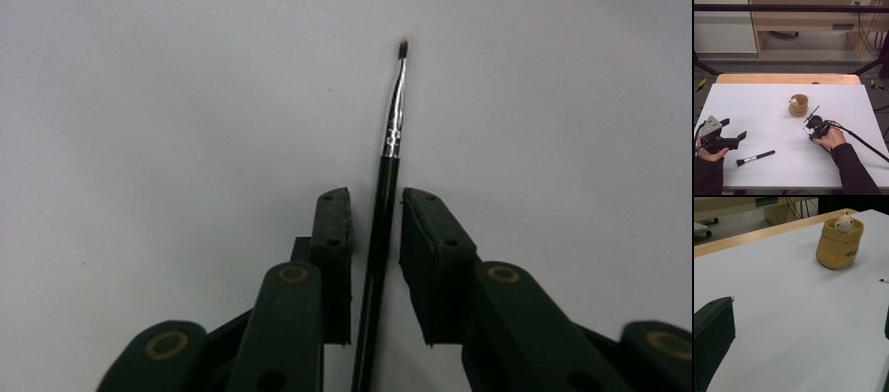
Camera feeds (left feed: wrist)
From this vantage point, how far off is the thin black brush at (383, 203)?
The range from the camera to the thin black brush at (383, 203) is 11.0 cm.
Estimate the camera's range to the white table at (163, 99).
Relative to the camera, the white table at (163, 99) sits at a depth of 11.0 cm.
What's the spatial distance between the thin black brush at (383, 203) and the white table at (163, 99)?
Taking depth into account, the thin black brush at (383, 203) and the white table at (163, 99) are 7.6 cm apart.
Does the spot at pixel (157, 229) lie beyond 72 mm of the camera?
yes
